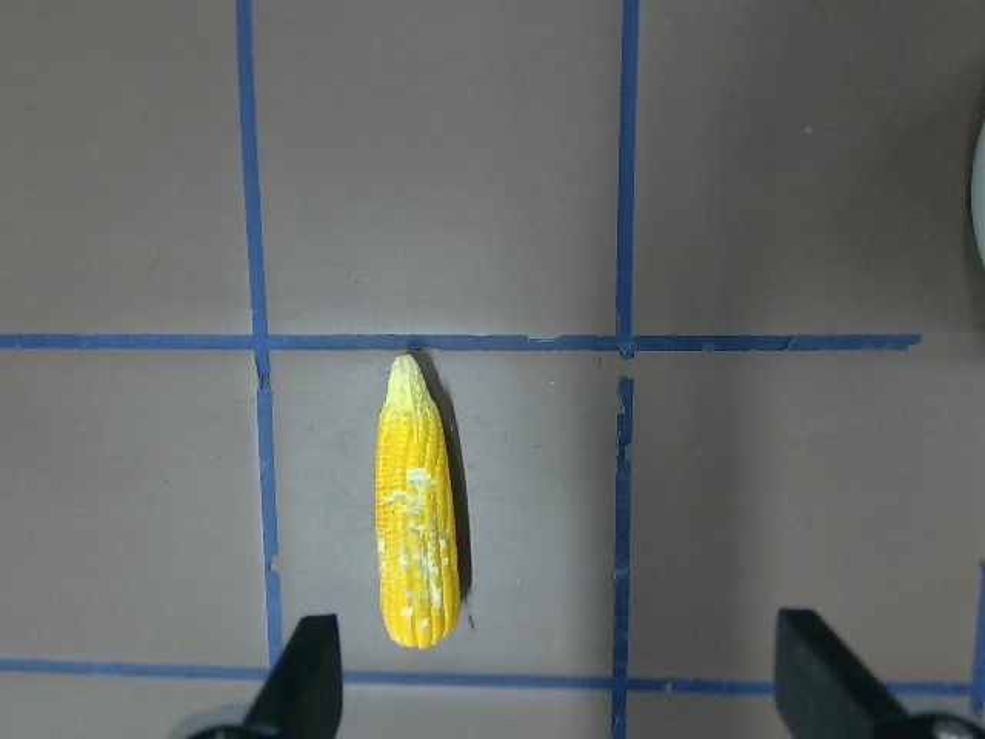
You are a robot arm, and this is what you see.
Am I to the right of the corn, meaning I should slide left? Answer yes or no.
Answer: Yes
